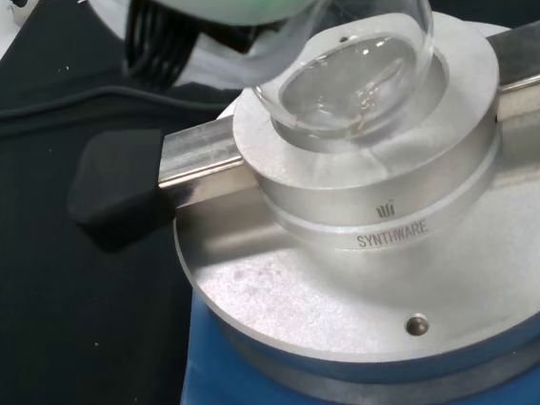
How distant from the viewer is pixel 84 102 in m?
0.46

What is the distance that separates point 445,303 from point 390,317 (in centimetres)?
1.4

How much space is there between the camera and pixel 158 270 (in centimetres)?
31.9

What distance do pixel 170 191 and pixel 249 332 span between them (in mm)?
52

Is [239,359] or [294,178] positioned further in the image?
[239,359]

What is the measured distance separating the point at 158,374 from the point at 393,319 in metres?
0.16

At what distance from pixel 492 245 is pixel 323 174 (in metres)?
0.05

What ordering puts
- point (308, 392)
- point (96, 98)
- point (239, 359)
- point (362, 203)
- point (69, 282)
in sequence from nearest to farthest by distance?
point (362, 203) → point (308, 392) → point (239, 359) → point (69, 282) → point (96, 98)

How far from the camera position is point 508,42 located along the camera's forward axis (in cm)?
17.4

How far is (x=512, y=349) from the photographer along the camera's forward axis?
0.16 metres

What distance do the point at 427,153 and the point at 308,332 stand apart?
2.23 inches

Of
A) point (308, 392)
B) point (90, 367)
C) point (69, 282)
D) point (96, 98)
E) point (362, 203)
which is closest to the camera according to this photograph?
point (362, 203)

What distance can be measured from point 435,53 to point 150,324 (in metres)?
0.20

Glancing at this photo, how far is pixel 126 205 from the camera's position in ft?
0.60

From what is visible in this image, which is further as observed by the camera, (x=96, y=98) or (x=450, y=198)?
(x=96, y=98)

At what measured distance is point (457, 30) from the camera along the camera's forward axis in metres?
0.17

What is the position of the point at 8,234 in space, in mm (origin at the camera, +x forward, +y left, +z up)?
(381, 171, -21)

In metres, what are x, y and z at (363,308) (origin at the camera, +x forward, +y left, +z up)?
(0.157, -0.025, -0.028)

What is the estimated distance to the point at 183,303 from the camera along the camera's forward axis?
0.979 feet

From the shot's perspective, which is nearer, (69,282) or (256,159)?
(256,159)

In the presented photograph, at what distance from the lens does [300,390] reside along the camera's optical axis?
0.580 ft

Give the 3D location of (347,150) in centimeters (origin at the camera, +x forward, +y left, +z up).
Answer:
(15.8, -2.1, 1.4)

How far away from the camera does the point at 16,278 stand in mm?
351
